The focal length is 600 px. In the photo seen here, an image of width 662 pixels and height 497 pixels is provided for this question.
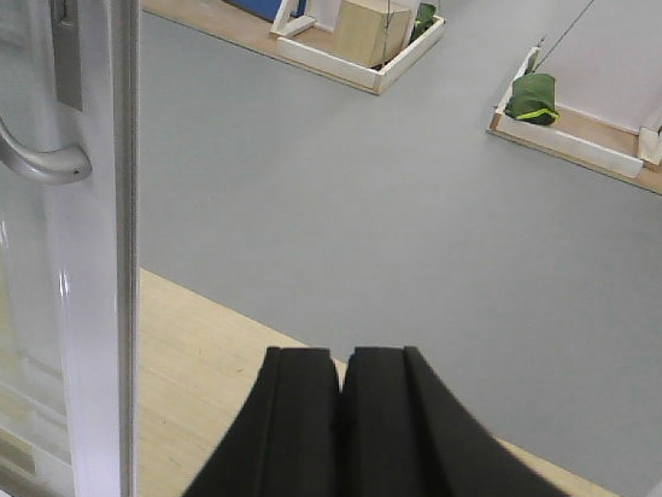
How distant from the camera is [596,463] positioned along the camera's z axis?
1318 mm

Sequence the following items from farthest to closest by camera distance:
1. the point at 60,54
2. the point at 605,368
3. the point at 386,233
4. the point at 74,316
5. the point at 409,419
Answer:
1. the point at 386,233
2. the point at 605,368
3. the point at 74,316
4. the point at 60,54
5. the point at 409,419

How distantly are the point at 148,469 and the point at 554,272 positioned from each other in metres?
1.302

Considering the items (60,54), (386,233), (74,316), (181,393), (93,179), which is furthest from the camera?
(386,233)

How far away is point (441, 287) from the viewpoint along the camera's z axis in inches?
66.42

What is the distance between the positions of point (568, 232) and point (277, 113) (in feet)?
3.814

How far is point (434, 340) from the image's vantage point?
4.973 feet

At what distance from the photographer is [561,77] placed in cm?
288.0

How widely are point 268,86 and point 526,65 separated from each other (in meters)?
1.404

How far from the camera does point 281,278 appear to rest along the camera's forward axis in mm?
1588

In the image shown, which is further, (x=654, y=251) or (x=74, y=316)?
(x=654, y=251)

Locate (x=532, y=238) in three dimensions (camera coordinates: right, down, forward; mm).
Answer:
(667, -35, 1975)

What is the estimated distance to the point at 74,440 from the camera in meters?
0.742

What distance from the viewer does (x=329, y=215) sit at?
185.9 centimetres

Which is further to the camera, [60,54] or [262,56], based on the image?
[262,56]

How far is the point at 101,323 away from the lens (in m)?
0.602

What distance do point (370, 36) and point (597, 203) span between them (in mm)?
1193

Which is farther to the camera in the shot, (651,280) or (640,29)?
(640,29)

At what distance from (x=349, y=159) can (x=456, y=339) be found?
2.867ft

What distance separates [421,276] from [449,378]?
1.151 feet

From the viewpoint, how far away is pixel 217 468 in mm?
82

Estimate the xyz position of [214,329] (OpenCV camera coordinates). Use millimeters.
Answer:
(-269, 186, 1385)

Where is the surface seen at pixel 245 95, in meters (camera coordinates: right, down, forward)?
(-0.345, -0.617, 2.399)
